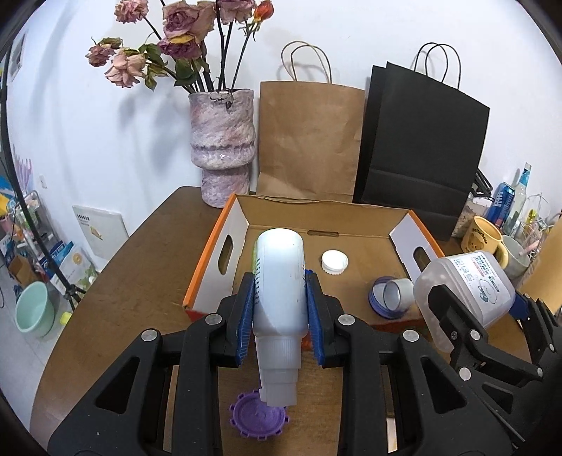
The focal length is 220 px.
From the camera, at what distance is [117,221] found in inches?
26.45

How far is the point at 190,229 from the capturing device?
380 mm

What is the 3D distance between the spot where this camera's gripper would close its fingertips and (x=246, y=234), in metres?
0.249

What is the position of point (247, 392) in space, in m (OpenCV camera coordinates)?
(-0.030, 0.158, 0.152)

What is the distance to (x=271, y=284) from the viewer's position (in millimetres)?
104

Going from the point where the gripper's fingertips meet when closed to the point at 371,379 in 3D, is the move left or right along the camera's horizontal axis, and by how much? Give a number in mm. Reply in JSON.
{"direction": "right", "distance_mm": 26}

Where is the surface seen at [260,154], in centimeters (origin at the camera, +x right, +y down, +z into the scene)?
(-4.1, -14.0, 43.4)

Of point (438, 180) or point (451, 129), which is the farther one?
point (438, 180)

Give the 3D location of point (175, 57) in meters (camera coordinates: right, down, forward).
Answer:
(-0.151, -0.238, 0.217)

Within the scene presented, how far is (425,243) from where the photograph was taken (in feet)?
0.952

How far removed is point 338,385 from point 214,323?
192mm

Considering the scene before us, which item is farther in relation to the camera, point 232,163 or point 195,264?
point 232,163

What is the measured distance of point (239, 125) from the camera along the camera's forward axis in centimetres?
35.0

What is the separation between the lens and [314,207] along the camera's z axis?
14.25 inches

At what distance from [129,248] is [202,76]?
0.349 meters

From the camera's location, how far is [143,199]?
599 millimetres

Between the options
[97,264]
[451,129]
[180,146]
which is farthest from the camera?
[97,264]

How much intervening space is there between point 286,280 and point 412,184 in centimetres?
36.4

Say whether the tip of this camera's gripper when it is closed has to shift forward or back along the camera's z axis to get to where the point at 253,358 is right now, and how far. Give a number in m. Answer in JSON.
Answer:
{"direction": "forward", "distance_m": 0.071}

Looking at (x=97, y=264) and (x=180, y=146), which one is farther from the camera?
(x=97, y=264)

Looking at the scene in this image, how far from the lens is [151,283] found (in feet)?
0.883

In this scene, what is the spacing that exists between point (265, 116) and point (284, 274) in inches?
14.61

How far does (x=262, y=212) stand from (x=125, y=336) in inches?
11.51

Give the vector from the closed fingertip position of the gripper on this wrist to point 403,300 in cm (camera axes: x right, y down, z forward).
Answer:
(15.5, 6.2, 9.5)

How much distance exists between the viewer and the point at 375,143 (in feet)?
1.071

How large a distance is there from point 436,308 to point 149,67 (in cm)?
47.3

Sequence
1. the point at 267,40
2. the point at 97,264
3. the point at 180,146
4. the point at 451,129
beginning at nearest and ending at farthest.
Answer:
1. the point at 451,129
2. the point at 267,40
3. the point at 180,146
4. the point at 97,264
